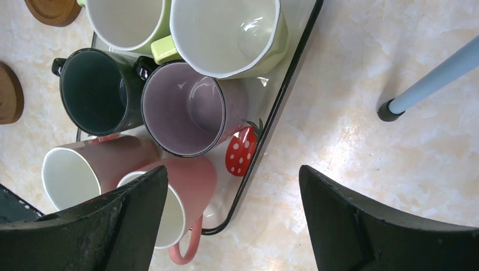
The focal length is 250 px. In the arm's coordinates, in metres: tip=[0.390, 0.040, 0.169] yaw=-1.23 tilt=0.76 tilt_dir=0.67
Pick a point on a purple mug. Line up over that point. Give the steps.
Purple mug: pixel (186, 110)
Spot straight below the gripper: (273, 135)
Gap right in the image ≈ -0.103 m
Gap up in the image ≈ 0.028 m
Image right, in the arm's axes = (cos(yaw), sin(yaw)) = (cos(-1.23), sin(-1.23)) = (0.334, -0.942)
Image up, in the arm's axes = (-sin(yaw), cos(yaw)) = (0.942, 0.334)
Move = gap right * image right + gap up * image up = -0.103 * (0.334, -0.942) + 0.028 * (0.942, 0.334) = (-0.008, 0.106) m
Target = tip + move = (0.390, 0.040) + (-0.008, 0.106) = (0.382, 0.146) m
Length of the move = sqrt((-0.008)^2 + 0.106^2) = 0.106 m
Lined up before moving (within 0.02 m)? 0.106 >= 0.02, so no
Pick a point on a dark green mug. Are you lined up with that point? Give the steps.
Dark green mug: pixel (92, 90)
Spot straight below the gripper: (273, 135)
Gap right in the image ≈ -0.205 m
Gap up in the image ≈ 0.053 m
Image right, in the arm's axes = (cos(yaw), sin(yaw)) = (cos(-1.23), sin(-1.23)) = (0.334, -0.942)
Image up, in the arm's axes = (-sin(yaw), cos(yaw)) = (0.942, 0.334)
Move = gap right * image right + gap up * image up = -0.205 * (0.334, -0.942) + 0.053 * (0.942, 0.334) = (-0.019, 0.211) m
Target = tip + move = (0.390, 0.040) + (-0.019, 0.211) = (0.371, 0.251) m
Length of the move = sqrt((-0.019)^2 + 0.211^2) = 0.212 m
Lined up (within 0.02 m)? 0.212 >= 0.02, so no
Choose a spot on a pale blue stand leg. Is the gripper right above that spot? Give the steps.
Pale blue stand leg: pixel (435, 78)
Spot straight below the gripper: (273, 135)
Gap right in the image ≈ 0.121 m
Gap up in the image ≈ 0.057 m
Image right, in the arm's axes = (cos(yaw), sin(yaw)) = (cos(-1.23), sin(-1.23)) = (0.334, -0.942)
Image up, in the arm's axes = (-sin(yaw), cos(yaw)) = (0.942, 0.334)
Move = gap right * image right + gap up * image up = 0.121 * (0.334, -0.942) + 0.057 * (0.942, 0.334) = (0.094, -0.095) m
Target = tip + move = (0.390, 0.040) + (0.094, -0.095) = (0.484, -0.055) m
Length of the move = sqrt(0.094^2 + (-0.095)^2) = 0.134 m
Lined up (within 0.02 m)? 0.134 >= 0.02, so no
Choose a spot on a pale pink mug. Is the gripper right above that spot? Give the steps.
Pale pink mug: pixel (73, 175)
Spot straight below the gripper: (273, 135)
Gap right in the image ≈ -0.206 m
Gap up in the image ≈ -0.042 m
Image right, in the arm's axes = (cos(yaw), sin(yaw)) = (cos(-1.23), sin(-1.23)) = (0.334, -0.942)
Image up, in the arm's axes = (-sin(yaw), cos(yaw)) = (0.942, 0.334)
Move = gap right * image right + gap up * image up = -0.206 * (0.334, -0.942) + (-0.042) * (0.942, 0.334) = (-0.108, 0.180) m
Target = tip + move = (0.390, 0.040) + (-0.108, 0.180) = (0.282, 0.220) m
Length of the move = sqrt((-0.108)^2 + 0.180^2) = 0.210 m
Lined up (within 0.02 m)? 0.210 >= 0.02, so no
